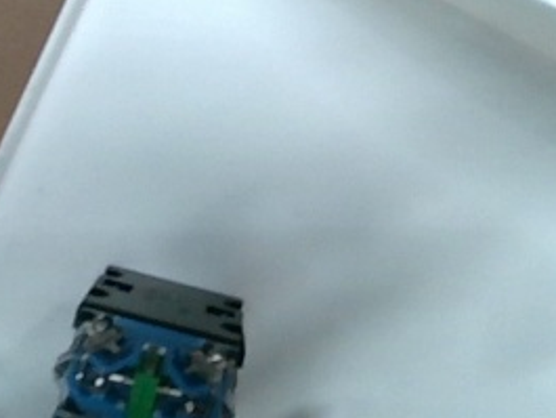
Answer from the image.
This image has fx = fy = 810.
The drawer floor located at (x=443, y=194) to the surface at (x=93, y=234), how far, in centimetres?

9.3 cm

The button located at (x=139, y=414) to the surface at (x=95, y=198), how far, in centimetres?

6.1 cm

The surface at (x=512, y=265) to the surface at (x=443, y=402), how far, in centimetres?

4.2 cm

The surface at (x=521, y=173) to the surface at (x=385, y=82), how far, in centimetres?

4.5 cm

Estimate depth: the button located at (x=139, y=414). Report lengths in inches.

6.5 in

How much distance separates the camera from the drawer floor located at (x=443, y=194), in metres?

0.222 m

